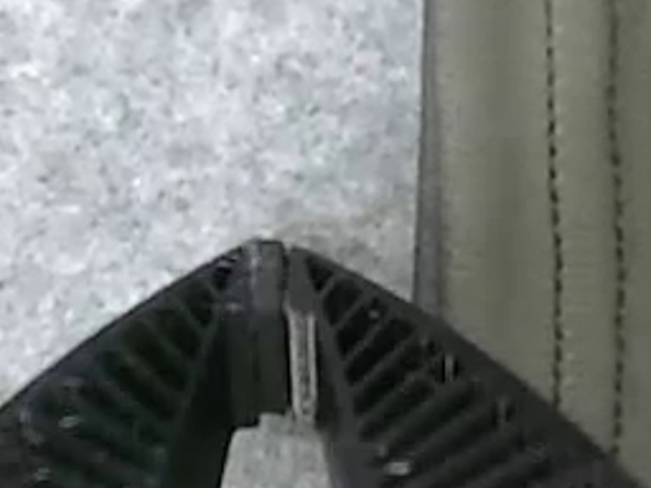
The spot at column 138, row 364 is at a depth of 10 centimetres.
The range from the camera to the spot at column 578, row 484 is 9 centimetres.
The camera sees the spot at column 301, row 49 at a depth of 12 centimetres.
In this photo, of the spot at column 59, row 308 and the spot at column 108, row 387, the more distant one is the spot at column 59, row 308.
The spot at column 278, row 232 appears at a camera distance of 13 centimetres.
